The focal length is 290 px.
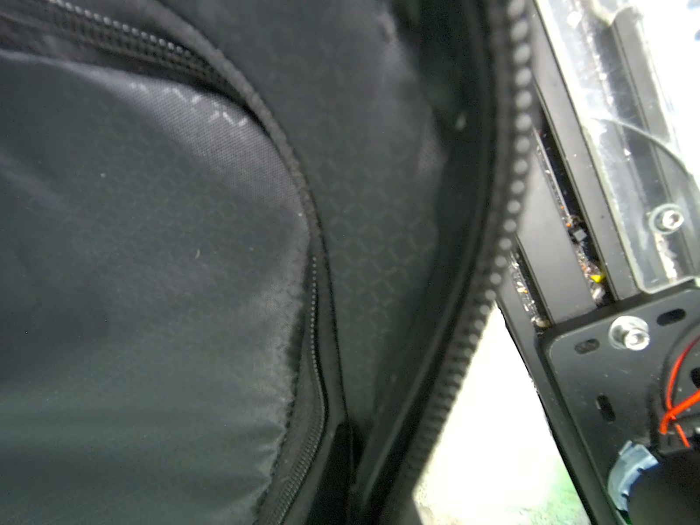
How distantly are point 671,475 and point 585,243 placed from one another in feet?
0.37

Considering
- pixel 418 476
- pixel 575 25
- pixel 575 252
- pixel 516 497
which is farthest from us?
pixel 516 497

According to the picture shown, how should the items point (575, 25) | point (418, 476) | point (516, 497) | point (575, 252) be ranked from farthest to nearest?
point (516, 497) → point (575, 252) → point (575, 25) → point (418, 476)

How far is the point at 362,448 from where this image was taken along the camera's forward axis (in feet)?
0.28

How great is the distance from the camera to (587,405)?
14.0 centimetres

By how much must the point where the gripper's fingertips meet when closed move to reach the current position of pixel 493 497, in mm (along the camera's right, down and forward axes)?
(85, 83, 80)

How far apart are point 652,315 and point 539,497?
0.12 metres

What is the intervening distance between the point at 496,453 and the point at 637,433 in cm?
6.8

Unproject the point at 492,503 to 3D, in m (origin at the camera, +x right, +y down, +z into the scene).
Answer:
(0.088, 0.139, 0.176)

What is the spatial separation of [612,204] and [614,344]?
5.9 cm

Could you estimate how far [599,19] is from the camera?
0.11 meters

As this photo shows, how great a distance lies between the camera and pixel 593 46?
4.38 inches

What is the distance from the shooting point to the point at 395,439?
0.08 meters

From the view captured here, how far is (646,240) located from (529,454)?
121 millimetres

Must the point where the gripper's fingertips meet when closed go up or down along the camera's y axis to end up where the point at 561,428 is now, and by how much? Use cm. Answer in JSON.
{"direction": "down", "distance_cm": 3.2}

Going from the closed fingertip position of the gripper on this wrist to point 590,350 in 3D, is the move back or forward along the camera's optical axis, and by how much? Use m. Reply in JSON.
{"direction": "forward", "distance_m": 0.040}

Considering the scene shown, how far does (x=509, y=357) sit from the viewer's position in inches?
5.92

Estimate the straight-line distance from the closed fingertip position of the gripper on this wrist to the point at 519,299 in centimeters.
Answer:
9.9

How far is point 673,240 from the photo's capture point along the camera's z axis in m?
0.12

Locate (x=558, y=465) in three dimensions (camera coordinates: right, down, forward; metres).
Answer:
(0.118, 0.107, 0.160)

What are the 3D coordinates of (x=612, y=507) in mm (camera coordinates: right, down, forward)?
(139, 121, 149)

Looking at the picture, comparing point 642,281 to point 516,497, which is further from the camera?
point 516,497

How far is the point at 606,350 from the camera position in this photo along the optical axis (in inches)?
5.19

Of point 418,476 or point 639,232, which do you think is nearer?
point 418,476

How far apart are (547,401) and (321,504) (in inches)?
5.59

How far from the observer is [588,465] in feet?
0.50

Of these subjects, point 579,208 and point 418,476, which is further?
point 579,208
